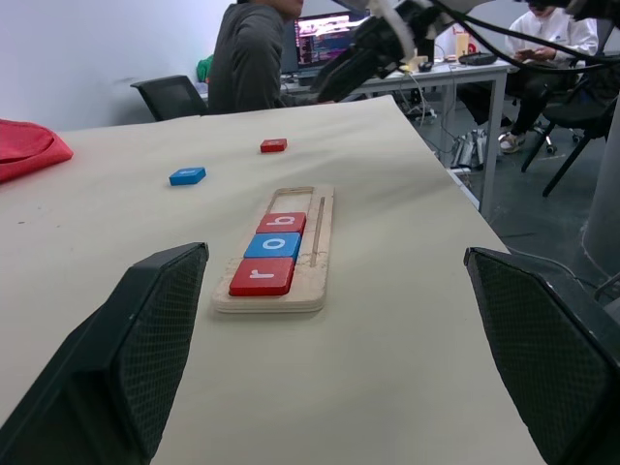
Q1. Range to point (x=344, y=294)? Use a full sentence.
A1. The camera sees point (x=344, y=294) at a depth of 21.8 centimetres.

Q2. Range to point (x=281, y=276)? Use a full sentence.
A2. The camera sees point (x=281, y=276) at a depth of 20.7 centimetres.

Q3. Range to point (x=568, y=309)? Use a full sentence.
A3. The camera sees point (x=568, y=309) at a depth of 6.4 centimetres.

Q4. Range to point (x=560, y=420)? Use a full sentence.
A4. The camera sees point (x=560, y=420) at a depth of 6.6 centimetres.

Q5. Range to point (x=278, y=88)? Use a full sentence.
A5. The camera sees point (x=278, y=88) at a depth of 100.6 centimetres.

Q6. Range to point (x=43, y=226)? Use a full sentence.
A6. The camera sees point (x=43, y=226) at a depth of 36.1 centimetres.

